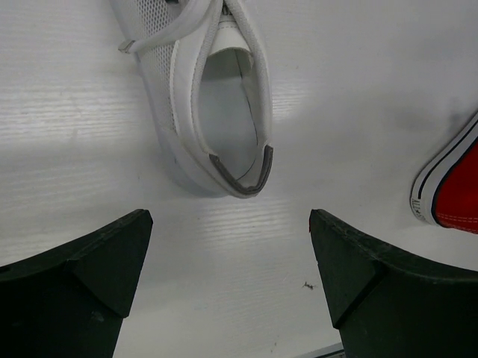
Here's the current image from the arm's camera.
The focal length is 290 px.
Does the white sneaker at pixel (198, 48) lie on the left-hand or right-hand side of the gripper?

Left, as far as I can tell.

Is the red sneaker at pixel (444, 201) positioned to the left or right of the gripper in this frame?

The answer is right.

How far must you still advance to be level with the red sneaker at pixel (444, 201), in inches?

Around 3.0 inches to go.

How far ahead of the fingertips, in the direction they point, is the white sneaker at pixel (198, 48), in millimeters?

Approximately 65 millimeters.

